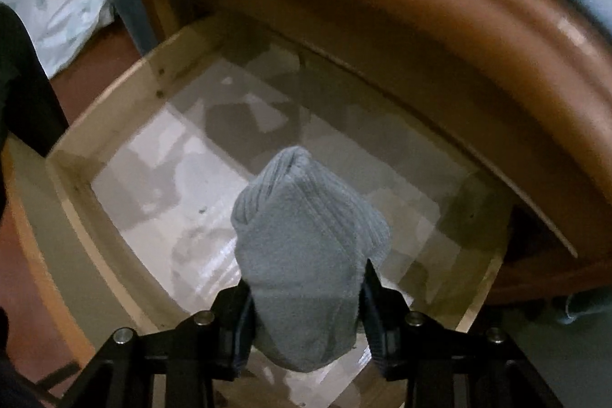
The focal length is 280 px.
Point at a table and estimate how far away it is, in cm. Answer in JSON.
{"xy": [450, 13], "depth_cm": 5.0}
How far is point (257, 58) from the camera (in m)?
0.31
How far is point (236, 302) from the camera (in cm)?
8.6
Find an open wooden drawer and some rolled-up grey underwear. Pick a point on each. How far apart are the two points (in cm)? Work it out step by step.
Open wooden drawer: pixel (87, 190), depth: about 22.6 cm
Rolled-up grey underwear: pixel (309, 254), depth: about 9.2 cm
Difference in the image plane: about 23.5 cm
Depth difference = 22.6 - 9.2 = 13.4 cm
Total distance = sqrt(difference in the image plane^2 + depth difference^2) = sqrt(23.5^2 + 13.4^2) = 27.1 cm
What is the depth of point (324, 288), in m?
0.09
